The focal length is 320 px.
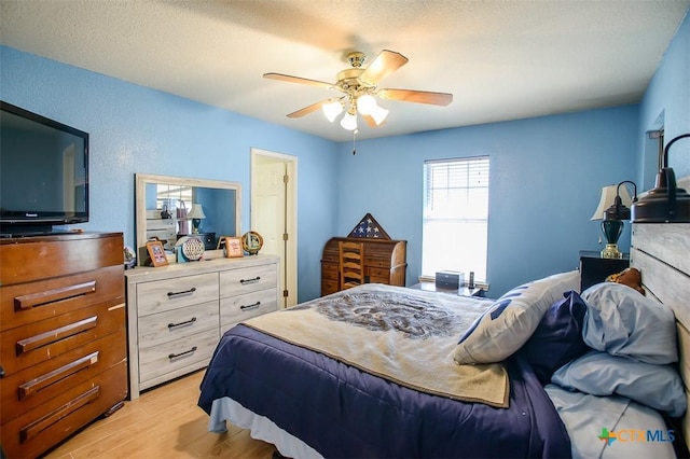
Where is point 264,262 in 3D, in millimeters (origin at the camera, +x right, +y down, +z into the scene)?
(-810, 332, 3275)

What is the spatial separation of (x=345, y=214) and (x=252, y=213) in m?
1.61

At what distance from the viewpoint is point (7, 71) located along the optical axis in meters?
2.05

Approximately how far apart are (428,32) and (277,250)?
320cm

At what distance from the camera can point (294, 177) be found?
421cm

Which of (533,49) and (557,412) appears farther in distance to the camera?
(533,49)

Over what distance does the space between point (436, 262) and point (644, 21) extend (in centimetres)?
290

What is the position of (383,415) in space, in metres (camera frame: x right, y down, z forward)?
(0.15, 0.73, 1.27)

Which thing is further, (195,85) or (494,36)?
(195,85)

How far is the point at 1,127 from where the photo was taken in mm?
1686

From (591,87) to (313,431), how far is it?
3.23 meters

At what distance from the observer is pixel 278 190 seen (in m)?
4.35

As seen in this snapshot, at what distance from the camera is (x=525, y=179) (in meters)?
3.55

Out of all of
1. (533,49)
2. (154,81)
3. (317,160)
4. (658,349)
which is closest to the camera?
(658,349)

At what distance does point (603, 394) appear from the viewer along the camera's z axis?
3.80 ft

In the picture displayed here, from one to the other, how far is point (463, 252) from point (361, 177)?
175cm

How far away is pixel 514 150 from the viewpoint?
3596 millimetres

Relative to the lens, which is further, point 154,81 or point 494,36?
point 154,81

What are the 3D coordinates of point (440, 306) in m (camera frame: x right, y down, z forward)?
(0.70, 0.57, 2.39)

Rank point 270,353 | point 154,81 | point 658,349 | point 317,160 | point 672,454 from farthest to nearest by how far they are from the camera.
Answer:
point 317,160, point 154,81, point 270,353, point 658,349, point 672,454

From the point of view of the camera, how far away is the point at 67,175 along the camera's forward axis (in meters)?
2.13

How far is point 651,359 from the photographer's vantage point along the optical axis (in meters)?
1.14

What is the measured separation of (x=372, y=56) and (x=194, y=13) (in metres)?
1.09
